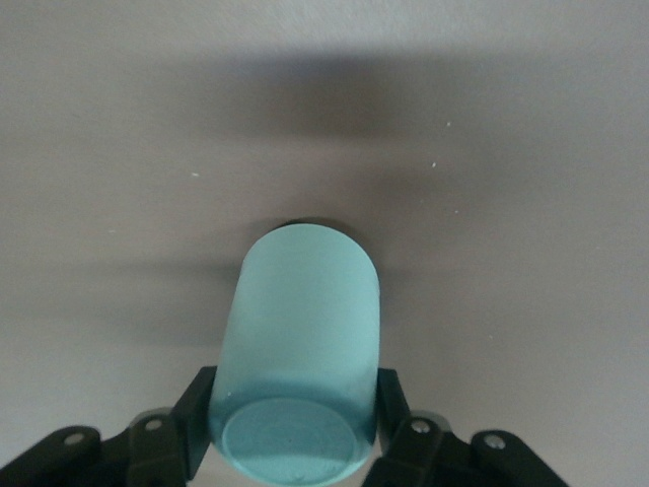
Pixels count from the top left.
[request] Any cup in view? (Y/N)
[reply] Y.
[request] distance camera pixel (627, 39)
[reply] 5.9 in.
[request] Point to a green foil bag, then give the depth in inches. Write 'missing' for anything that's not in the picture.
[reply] missing
